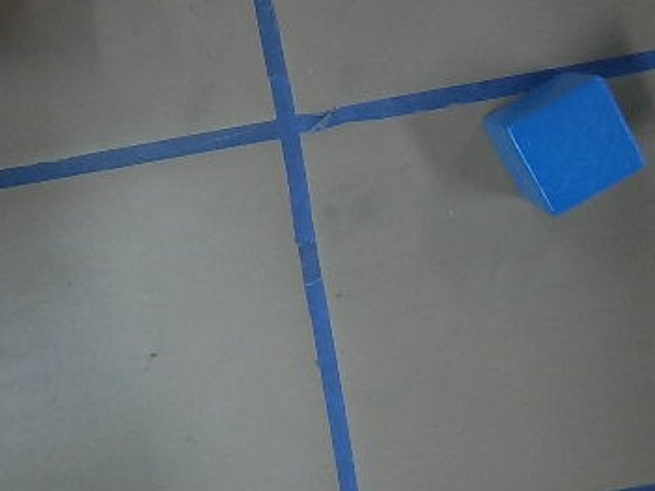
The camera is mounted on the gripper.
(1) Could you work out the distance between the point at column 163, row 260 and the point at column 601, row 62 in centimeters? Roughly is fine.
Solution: Roughly 25 cm in a straight line.
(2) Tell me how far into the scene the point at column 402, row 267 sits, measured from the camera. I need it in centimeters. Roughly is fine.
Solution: Its depth is about 47 cm.
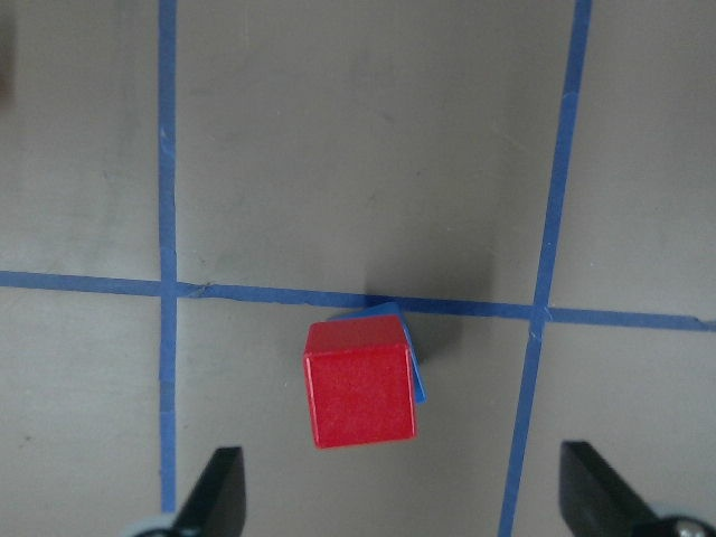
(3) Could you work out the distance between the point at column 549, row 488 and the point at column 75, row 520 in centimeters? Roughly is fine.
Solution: Roughly 33 cm in a straight line.
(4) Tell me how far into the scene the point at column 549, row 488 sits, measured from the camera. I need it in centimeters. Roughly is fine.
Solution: Its depth is about 36 cm.
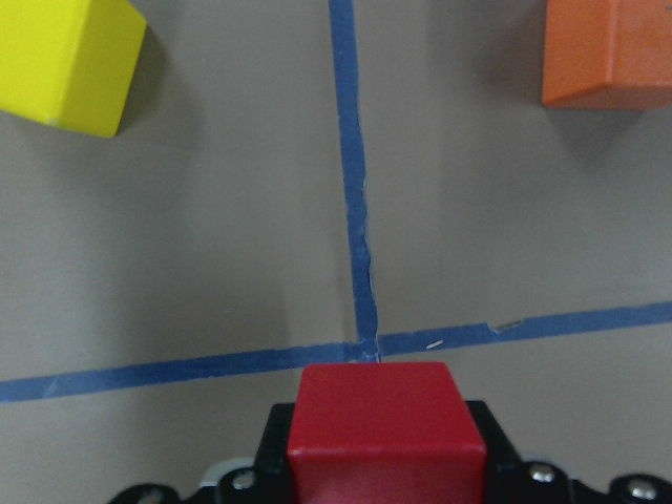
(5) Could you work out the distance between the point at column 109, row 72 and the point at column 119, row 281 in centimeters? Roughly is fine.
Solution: Roughly 8 cm in a straight line.
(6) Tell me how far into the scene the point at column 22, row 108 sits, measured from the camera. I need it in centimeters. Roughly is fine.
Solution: Its depth is about 15 cm.
